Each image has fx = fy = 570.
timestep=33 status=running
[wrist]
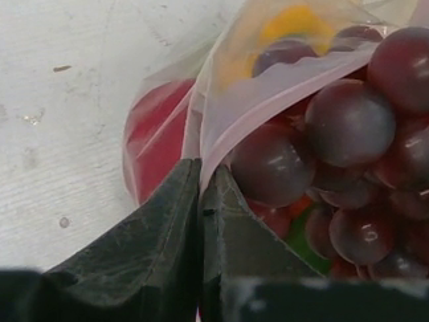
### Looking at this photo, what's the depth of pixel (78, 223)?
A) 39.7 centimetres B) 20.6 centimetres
A) 39.7 centimetres

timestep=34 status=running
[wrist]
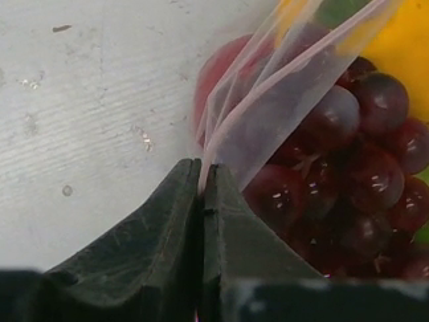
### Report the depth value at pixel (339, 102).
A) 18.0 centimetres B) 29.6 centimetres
A) 18.0 centimetres

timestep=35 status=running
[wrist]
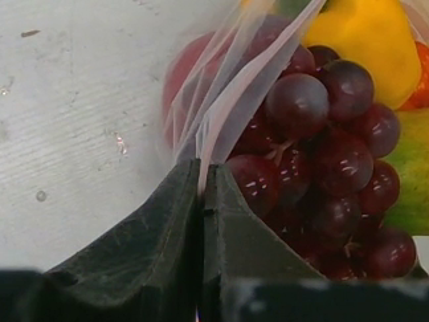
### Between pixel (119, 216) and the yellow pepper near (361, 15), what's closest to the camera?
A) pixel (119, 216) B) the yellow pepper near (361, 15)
B) the yellow pepper near (361, 15)

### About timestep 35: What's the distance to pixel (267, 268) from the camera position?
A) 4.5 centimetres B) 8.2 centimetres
B) 8.2 centimetres

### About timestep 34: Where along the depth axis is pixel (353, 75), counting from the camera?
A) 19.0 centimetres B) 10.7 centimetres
A) 19.0 centimetres

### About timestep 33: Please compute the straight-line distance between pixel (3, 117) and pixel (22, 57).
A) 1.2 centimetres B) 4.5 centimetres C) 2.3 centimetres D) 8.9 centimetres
B) 4.5 centimetres

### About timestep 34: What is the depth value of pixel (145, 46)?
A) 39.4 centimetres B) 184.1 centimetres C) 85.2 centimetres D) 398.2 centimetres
A) 39.4 centimetres

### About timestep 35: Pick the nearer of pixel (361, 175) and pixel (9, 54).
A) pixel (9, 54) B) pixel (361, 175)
B) pixel (361, 175)

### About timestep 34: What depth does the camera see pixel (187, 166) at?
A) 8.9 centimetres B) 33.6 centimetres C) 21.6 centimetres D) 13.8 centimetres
D) 13.8 centimetres

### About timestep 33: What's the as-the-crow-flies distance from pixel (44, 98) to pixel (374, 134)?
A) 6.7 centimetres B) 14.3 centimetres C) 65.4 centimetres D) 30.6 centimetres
D) 30.6 centimetres

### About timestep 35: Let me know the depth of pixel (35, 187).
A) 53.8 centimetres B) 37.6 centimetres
B) 37.6 centimetres

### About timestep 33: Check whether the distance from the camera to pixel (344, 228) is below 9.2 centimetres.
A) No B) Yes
A) No

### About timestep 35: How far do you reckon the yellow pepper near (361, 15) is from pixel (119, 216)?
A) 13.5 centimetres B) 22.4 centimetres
B) 22.4 centimetres

